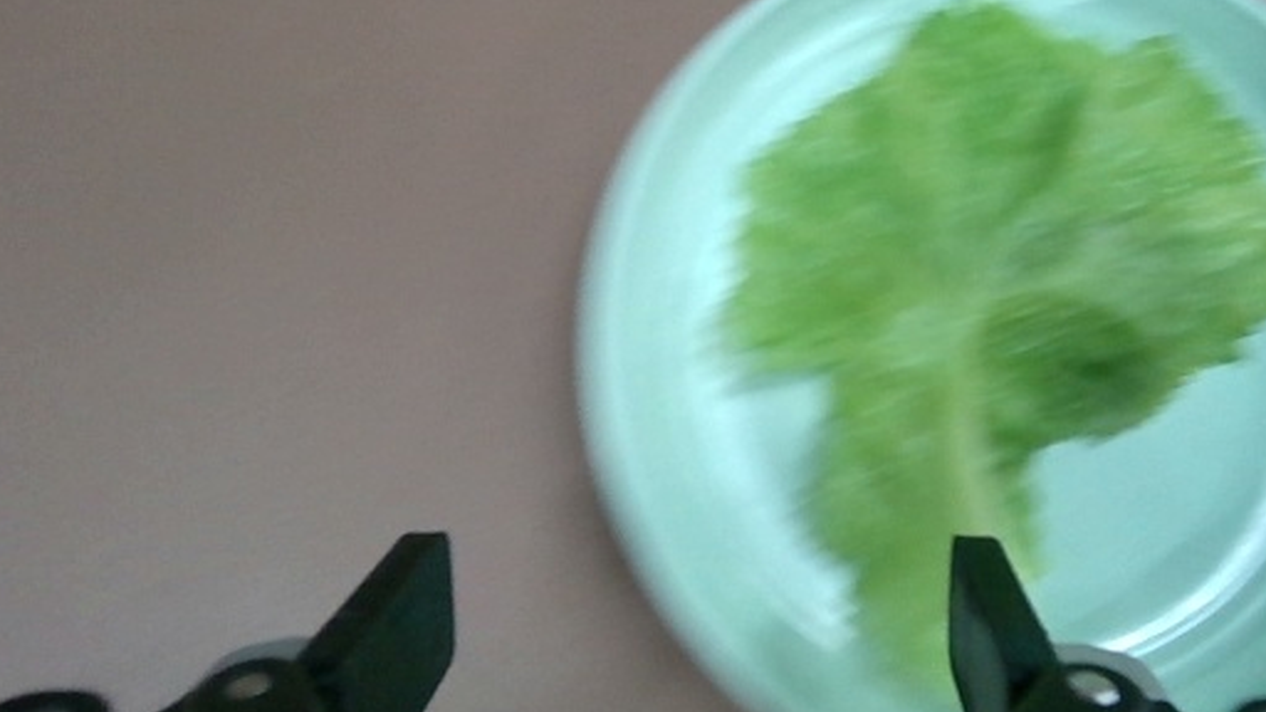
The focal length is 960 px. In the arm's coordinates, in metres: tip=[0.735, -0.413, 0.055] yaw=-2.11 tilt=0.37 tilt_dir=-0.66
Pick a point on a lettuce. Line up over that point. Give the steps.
Lettuce: at (1012, 238)
Spot straight below the gripper: (703, 585)
Error right in the image ≈ 0.071 m
Error up in the image ≈ 0.074 m
Image right, in the arm's axes = (cos(yaw), sin(yaw)) = (cos(-2.11), sin(-2.11)) = (-0.513, -0.858)
Image up, in the arm's axes = (-sin(yaw), cos(yaw)) = (0.858, -0.513)
Move = error right × image right + error up × image up = 0.071 × (-0.513, -0.858) + 0.074 × (0.858, -0.513) = (0.027, -0.099) m
Goal = tip + move = (0.735, -0.413) + (0.027, -0.099) = (0.762, -0.512) m
Length of the move = √(0.027² + (-0.099)²) = 0.103 m
Lined up before the move (within 0.02 m)? 0.103 ≥ 0.02, so no
